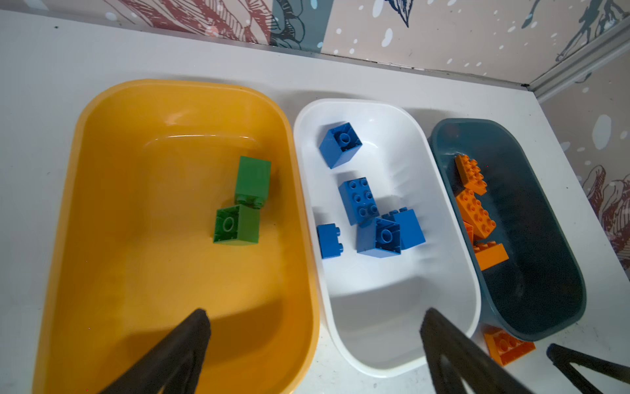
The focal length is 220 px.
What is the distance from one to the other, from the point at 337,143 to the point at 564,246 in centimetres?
31.0

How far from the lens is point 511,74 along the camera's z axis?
515 mm

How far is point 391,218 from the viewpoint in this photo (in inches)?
10.18

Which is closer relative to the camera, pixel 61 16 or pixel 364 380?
pixel 364 380

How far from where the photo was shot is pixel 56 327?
0.129 m

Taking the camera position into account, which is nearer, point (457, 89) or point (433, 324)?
point (433, 324)

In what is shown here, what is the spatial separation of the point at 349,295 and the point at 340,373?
6.8 cm

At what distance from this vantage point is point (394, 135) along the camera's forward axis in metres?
0.291

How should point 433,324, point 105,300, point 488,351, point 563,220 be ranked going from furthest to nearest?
point 563,220 > point 488,351 > point 105,300 > point 433,324

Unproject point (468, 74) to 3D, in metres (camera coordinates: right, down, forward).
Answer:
(0.345, -0.246, 0.494)

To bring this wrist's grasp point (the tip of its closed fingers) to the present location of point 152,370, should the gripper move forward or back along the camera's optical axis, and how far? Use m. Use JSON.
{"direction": "back", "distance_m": 0.030}

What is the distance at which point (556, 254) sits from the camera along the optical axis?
0.284 metres

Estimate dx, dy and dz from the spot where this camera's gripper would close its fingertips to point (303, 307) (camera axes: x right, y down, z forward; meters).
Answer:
(-0.008, 0.040, 0.093)

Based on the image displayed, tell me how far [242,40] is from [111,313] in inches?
14.10

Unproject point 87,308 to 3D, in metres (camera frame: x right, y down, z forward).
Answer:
(-0.156, 0.075, 0.152)

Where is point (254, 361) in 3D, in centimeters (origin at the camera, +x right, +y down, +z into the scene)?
(-5.2, 14.0, 19.5)

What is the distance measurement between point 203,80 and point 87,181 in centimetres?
17.4

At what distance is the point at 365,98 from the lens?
35.3 cm

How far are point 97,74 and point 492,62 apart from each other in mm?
679

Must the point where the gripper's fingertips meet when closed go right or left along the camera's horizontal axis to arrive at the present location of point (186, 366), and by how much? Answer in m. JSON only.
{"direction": "left", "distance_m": 0.045}

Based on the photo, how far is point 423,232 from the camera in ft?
0.885

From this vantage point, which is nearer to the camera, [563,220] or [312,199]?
[312,199]

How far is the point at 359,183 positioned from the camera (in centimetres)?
26.7

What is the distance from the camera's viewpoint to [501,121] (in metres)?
0.439

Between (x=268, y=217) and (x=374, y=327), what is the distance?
161 mm

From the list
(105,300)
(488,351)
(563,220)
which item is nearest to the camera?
(105,300)

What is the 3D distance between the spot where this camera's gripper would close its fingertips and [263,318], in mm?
141
